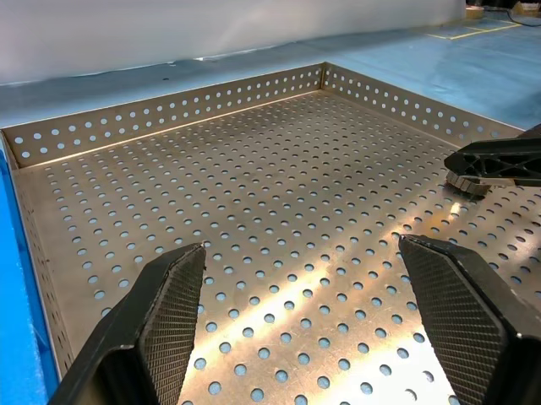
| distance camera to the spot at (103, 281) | 21.2 centimetres |
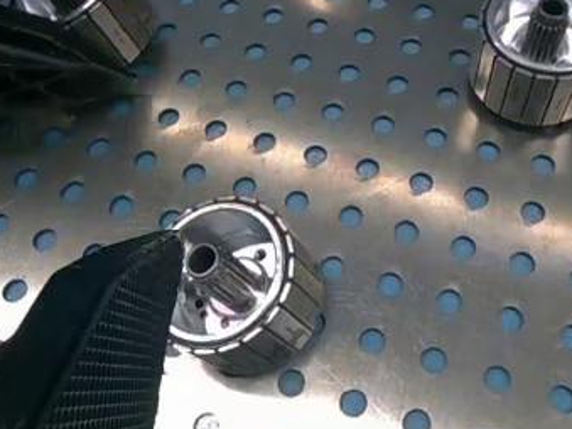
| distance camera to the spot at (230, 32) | 21.9 centimetres |
